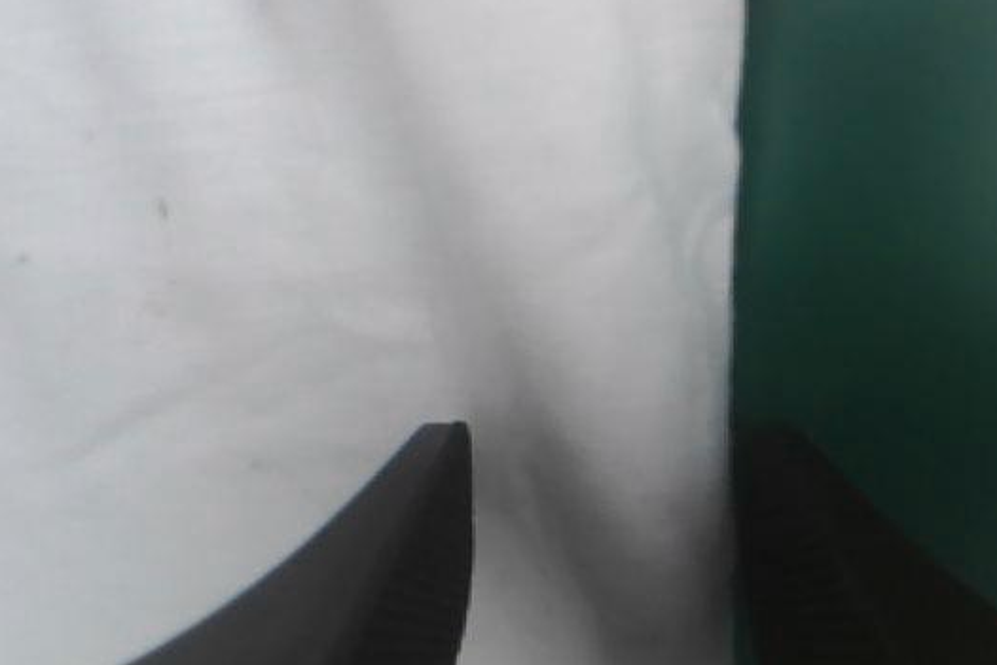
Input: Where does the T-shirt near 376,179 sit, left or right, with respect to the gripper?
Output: Should be left.
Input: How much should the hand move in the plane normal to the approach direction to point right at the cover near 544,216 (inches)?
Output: The gripper should go 0.3 in to the left and 1.4 in up.
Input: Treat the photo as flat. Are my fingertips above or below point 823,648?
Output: In the photo, the fingertips are above point 823,648.
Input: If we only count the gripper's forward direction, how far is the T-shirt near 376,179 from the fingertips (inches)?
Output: 0.8 in along the approach axis.
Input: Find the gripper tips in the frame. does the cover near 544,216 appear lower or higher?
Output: The cover near 544,216 is higher in the frame.
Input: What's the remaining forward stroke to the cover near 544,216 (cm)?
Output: Something like 0.7 cm.
